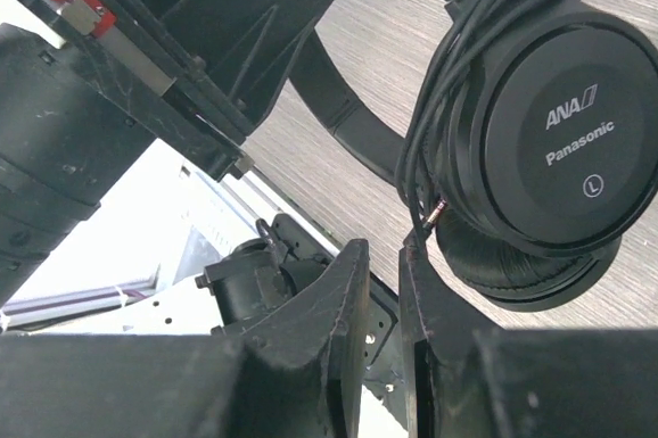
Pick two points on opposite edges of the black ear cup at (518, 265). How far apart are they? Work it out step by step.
True size ≈ 5.6 cm
Endpoints: (442, 252), (596, 280)
Apparent size = √((596 - 442)² + (280 - 252)²) = 157 px
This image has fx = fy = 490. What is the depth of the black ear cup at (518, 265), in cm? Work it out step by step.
Distance = focal length · true size / apparent size = 490 · 5.6 / 157 = 17.5 cm
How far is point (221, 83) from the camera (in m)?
0.191
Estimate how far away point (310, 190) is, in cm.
56.5
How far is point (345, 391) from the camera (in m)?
0.089
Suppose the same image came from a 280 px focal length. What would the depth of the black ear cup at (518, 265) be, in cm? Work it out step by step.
Distance = focal length · true size / apparent size = 280 · 5.6 / 157 = 10.0 cm
